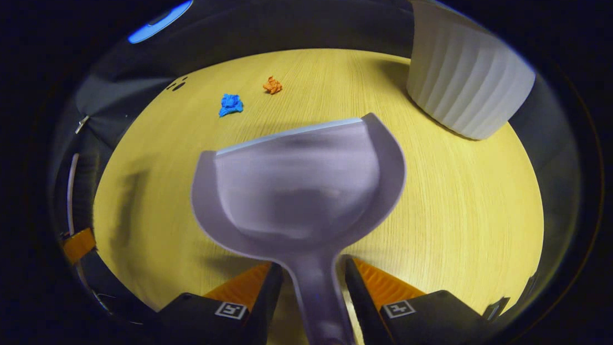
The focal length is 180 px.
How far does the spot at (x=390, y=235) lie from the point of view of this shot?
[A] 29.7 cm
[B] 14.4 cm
B
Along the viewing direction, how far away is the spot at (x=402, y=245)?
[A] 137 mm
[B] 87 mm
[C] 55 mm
A
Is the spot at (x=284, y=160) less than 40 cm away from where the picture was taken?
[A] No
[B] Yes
B
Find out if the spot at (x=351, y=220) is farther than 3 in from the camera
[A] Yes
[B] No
A
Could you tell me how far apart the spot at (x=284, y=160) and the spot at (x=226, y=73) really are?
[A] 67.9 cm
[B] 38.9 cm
B
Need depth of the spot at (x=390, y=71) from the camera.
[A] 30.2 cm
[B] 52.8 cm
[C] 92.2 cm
A
